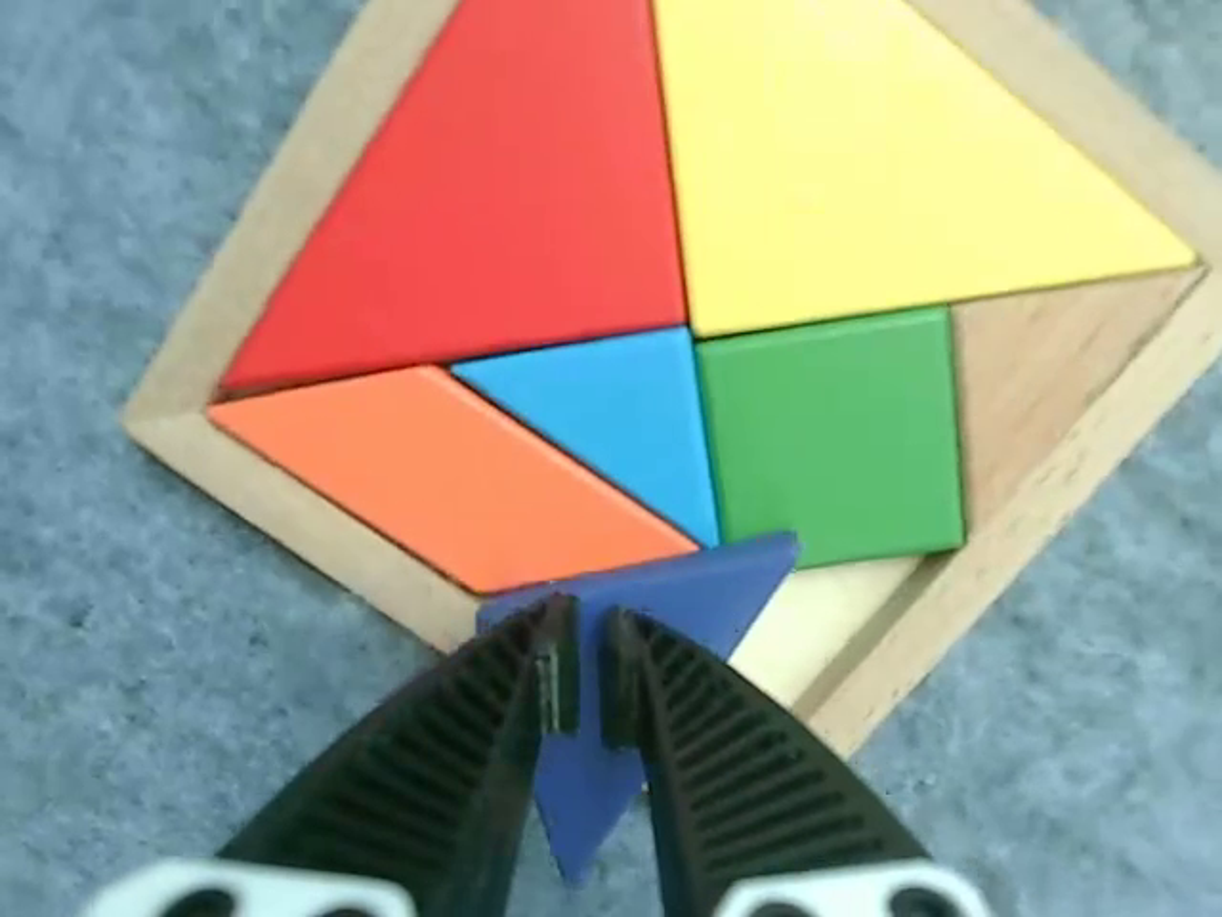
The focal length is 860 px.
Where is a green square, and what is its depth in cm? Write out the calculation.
Location: (831, 430)
Edge pixels: (711, 457), (958, 426)
Size in the image = √((958 − 711)² + (457 − 426)²) = 249 px
Real size ≈ 3.5 cm
Distance = focal length × real size ÷ size in the image = 860 × 3.5 ÷ 249 = 12.1 cm
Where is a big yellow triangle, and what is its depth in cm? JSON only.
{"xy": [860, 155], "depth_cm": 11.4}
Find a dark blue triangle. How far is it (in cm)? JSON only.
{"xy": [669, 595], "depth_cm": 12.6}
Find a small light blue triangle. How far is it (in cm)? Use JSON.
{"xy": [611, 409], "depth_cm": 12.2}
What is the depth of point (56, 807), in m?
0.152
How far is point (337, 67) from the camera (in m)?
0.114
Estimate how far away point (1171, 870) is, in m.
0.149
